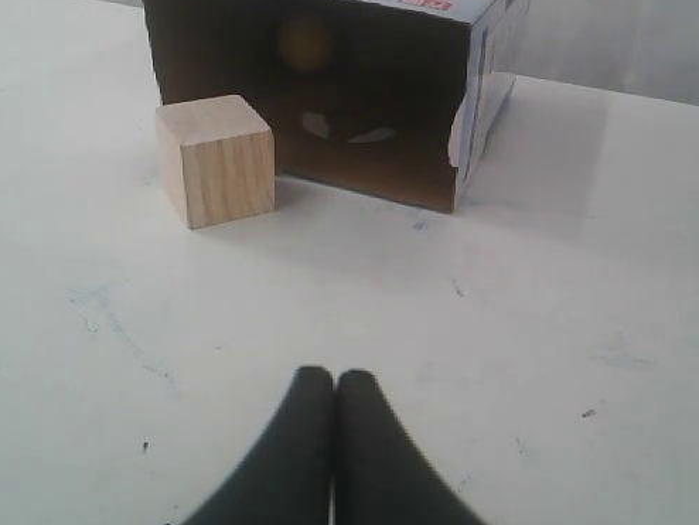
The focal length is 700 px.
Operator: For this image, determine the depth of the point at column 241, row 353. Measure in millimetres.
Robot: roughly 360 millimetres
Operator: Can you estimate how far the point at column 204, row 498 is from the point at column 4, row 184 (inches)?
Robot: roughly 11.8 inches
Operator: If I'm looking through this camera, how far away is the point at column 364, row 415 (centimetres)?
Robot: roughly 10.0 centimetres
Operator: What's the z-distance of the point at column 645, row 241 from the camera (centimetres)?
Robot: roughly 46.4 centimetres
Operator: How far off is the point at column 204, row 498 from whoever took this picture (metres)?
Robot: roughly 0.291 metres
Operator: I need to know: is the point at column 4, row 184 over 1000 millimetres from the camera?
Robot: nope
